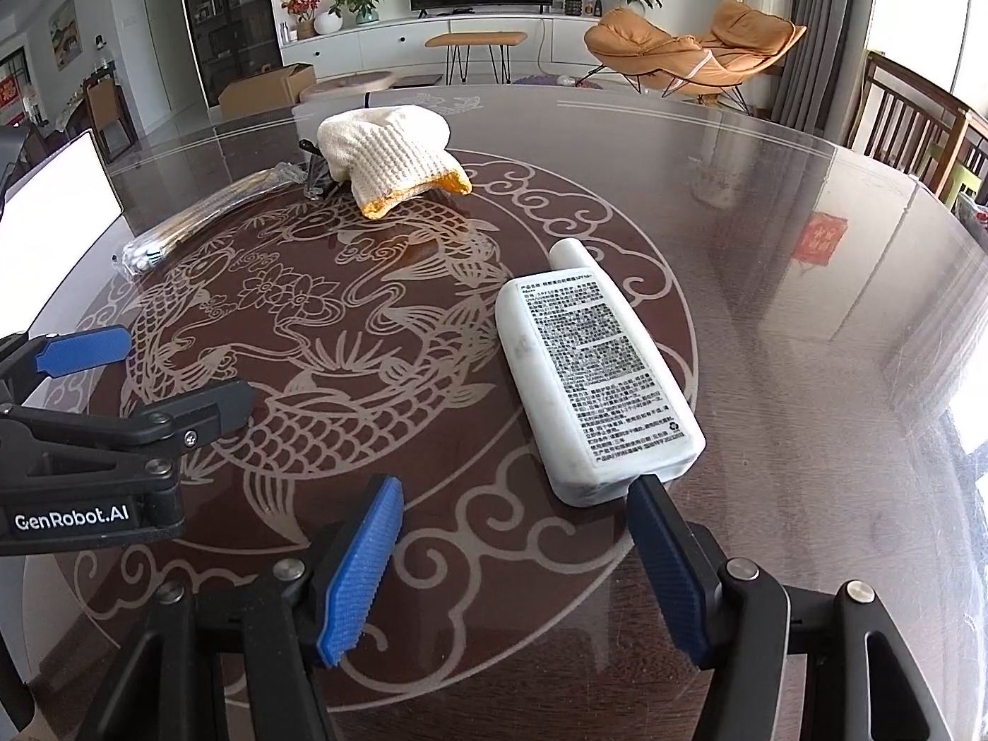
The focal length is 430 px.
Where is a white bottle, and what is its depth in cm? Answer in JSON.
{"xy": [594, 374], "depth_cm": 13.3}
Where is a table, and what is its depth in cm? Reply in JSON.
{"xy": [820, 381], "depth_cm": 15.1}
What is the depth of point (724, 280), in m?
0.190
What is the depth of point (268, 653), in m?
0.053
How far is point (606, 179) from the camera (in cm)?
25.0
